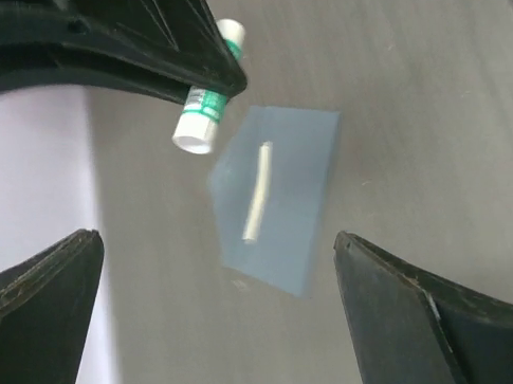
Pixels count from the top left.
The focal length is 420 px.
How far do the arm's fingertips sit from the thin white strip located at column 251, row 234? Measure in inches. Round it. Distance is 15 inches.
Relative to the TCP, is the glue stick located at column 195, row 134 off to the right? Nope
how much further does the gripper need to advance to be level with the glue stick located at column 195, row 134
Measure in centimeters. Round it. Something like 6 centimeters.
